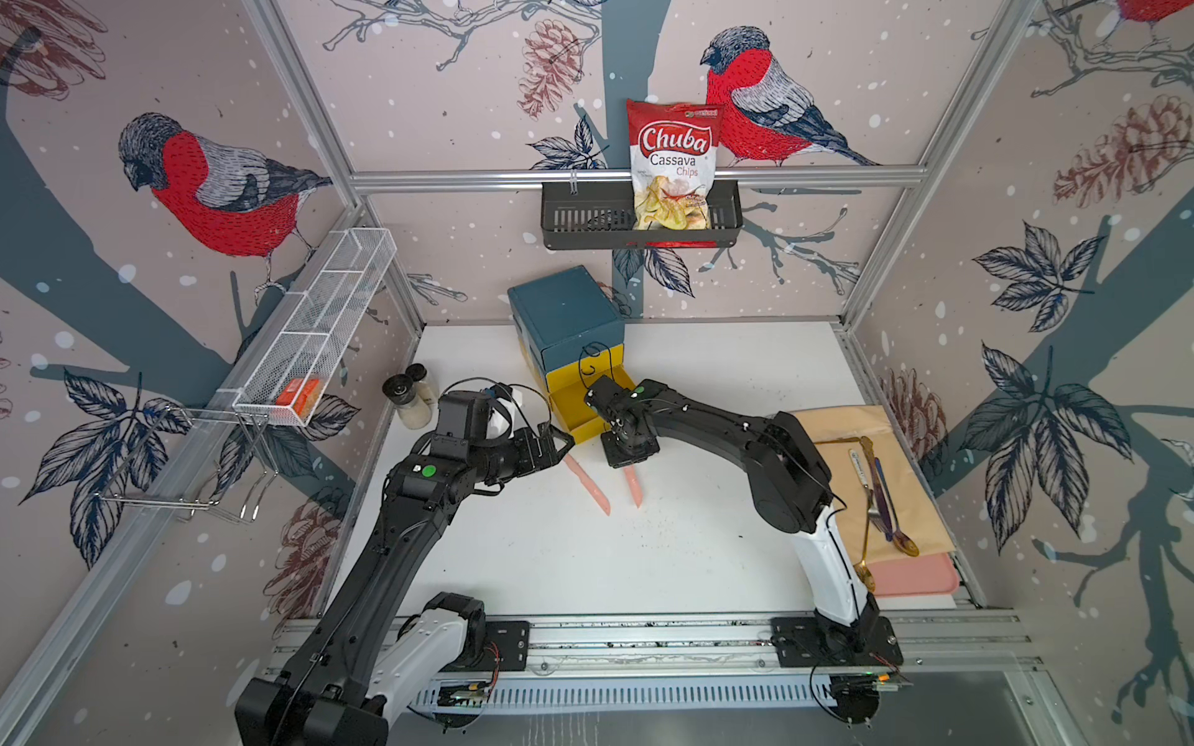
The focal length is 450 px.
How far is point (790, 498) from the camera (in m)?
0.54
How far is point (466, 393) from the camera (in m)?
0.62
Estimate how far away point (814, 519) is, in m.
0.57
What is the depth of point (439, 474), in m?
0.52
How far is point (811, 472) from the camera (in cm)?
57.3
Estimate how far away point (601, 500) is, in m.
0.91
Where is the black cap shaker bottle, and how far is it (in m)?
(400, 388), 0.949 m
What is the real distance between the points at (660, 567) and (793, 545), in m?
0.31
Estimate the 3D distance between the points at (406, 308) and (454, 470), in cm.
81.4
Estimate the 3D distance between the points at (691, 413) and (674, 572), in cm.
36.1
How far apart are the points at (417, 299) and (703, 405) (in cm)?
89.6
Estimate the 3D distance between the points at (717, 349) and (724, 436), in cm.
61.0
